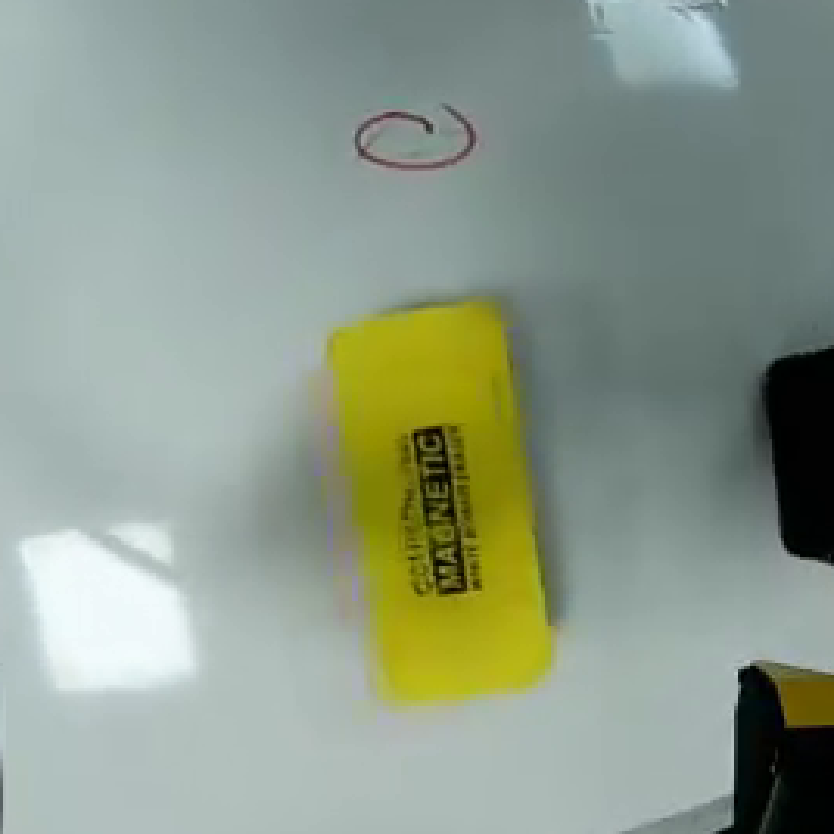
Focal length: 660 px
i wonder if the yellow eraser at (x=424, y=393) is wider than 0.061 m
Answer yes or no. No.
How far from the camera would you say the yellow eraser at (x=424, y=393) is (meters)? It's roughly 0.173 m from the lens.
